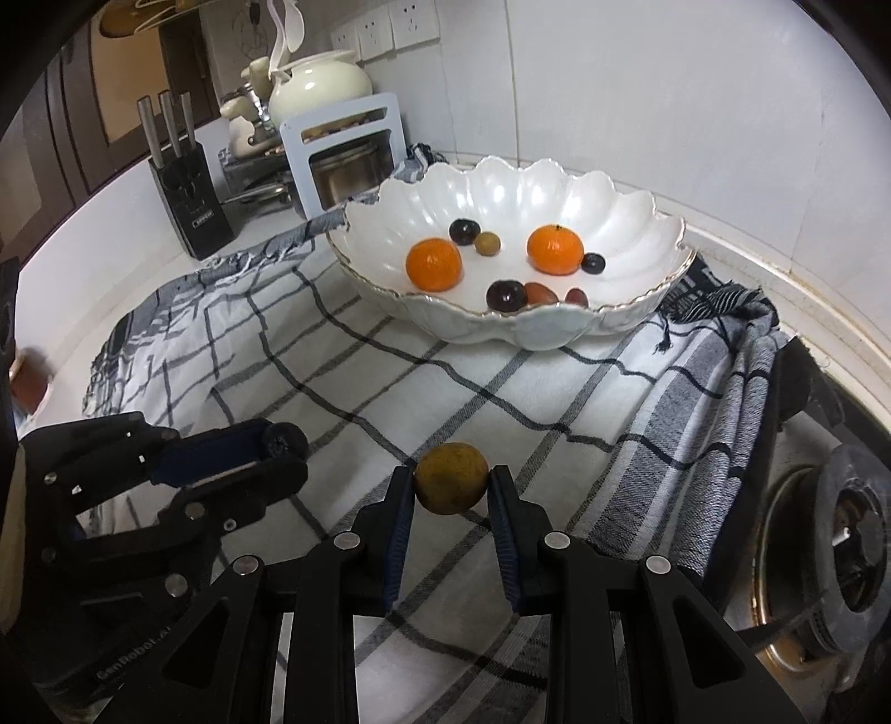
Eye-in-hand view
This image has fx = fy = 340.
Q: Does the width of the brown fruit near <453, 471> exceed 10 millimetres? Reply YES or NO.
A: YES
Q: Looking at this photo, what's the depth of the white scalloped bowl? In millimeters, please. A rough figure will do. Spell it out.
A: two hundred fifty-four millimetres
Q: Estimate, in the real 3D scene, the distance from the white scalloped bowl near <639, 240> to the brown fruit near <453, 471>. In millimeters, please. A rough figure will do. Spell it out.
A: two hundred sixty-nine millimetres
